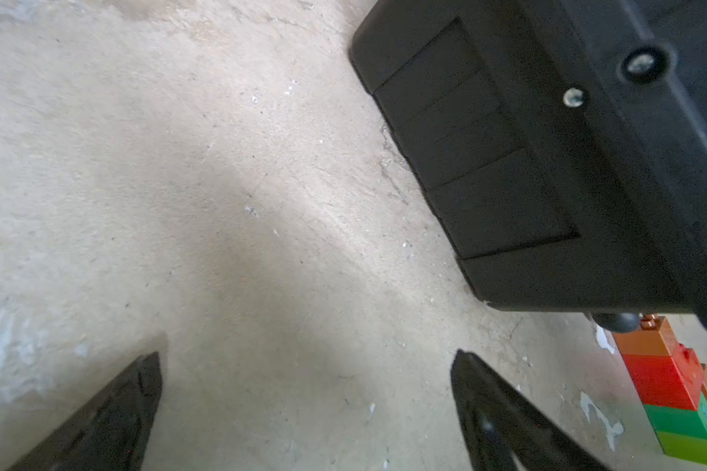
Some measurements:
Should an alarm that triggers when the separate red brick @ 668,380 is right of the gripper in the camera view stay silent?
[A] no
[B] yes
=> A
Is the black toolbox @ 561,45 closer to the image's left edge than to its right edge?
[A] yes
[B] no
=> B
Would a gripper starting at the right edge of the image have more or less risk of hitting the black toolbox @ 561,45 than one at the left edge?
[A] more
[B] less
=> A
